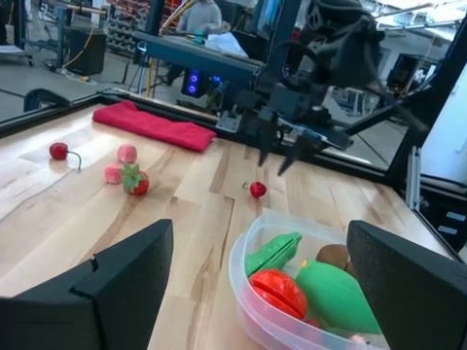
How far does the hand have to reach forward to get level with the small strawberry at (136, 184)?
32.1 cm
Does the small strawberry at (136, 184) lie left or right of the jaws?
Left
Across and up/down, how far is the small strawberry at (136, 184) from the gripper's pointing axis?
14.9 cm left / 10.5 cm down
